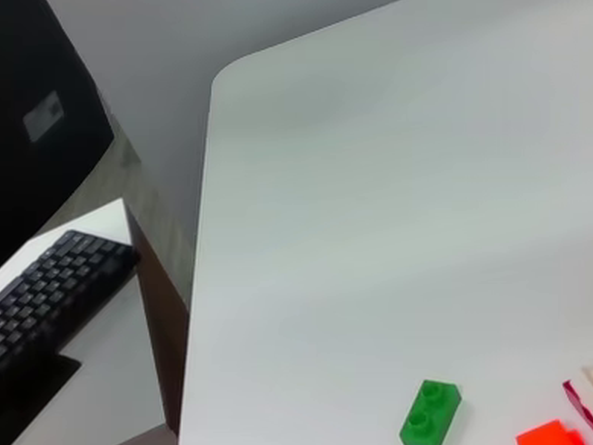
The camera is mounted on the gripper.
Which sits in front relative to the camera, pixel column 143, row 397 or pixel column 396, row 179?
pixel column 396, row 179
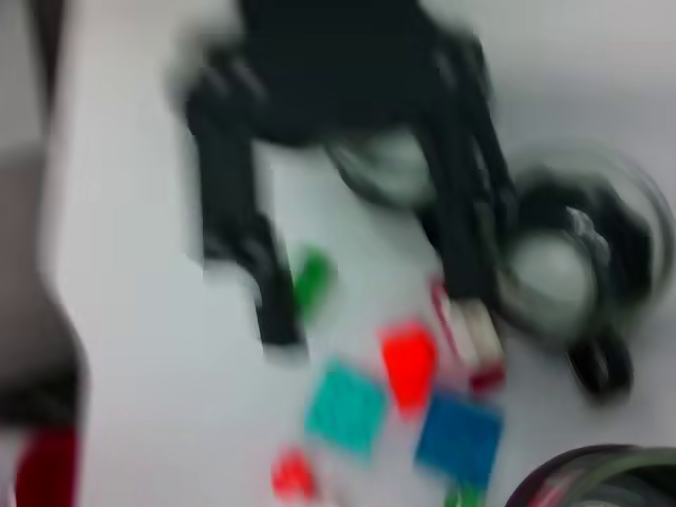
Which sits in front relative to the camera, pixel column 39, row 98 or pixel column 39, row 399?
pixel column 39, row 98
